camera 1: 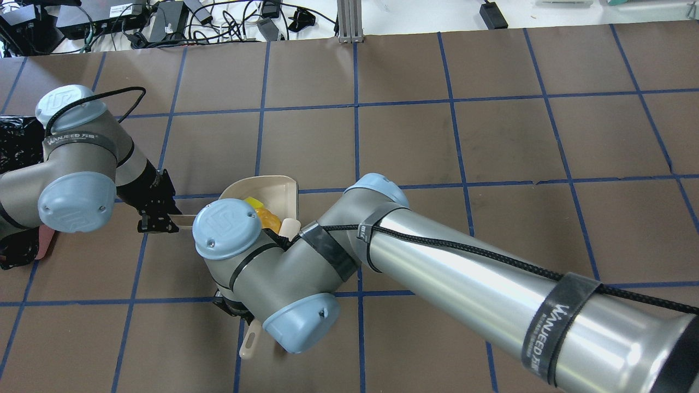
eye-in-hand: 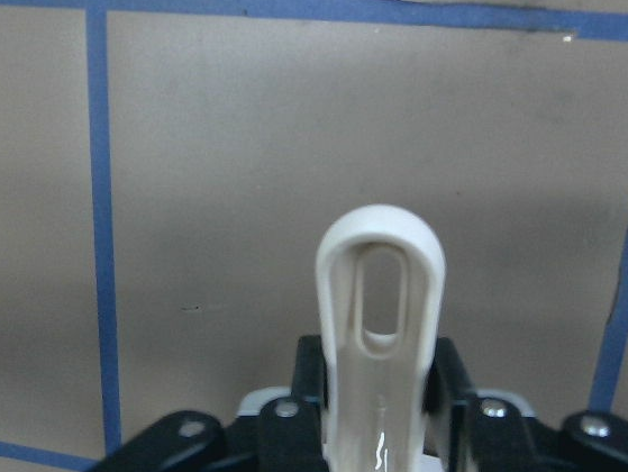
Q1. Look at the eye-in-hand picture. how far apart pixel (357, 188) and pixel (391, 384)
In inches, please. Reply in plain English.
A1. Around 3.8 inches.

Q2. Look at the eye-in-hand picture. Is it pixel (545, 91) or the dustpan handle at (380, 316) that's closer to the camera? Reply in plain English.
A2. It looks like pixel (545, 91) is nearer.

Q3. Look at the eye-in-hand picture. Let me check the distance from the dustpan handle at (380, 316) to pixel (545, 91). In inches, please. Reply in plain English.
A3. Roughly 4.6 inches.

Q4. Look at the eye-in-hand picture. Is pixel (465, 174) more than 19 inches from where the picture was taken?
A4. No.

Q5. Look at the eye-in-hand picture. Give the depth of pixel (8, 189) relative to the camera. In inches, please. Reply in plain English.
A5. I'd estimate 10.3 inches.

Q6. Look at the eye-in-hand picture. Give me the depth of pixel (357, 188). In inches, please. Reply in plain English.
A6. About 8.8 inches.

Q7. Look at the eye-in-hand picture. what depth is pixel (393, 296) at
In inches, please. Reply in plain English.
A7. Somewhere near 9.2 inches.

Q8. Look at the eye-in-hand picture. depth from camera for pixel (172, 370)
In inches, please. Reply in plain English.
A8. Close to 10.2 inches.

